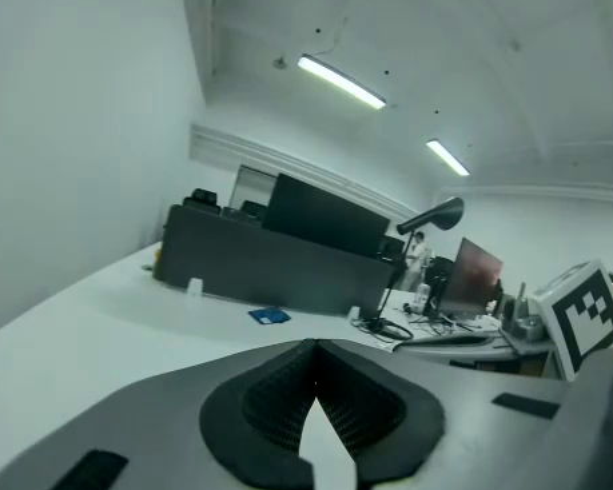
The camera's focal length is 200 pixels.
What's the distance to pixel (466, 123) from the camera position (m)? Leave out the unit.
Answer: 2.43
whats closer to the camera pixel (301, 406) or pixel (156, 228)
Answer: pixel (301, 406)
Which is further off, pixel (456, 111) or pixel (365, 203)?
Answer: pixel (365, 203)
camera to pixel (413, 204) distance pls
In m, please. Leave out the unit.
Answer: 4.24
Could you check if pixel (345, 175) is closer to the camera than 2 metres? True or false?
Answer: False.
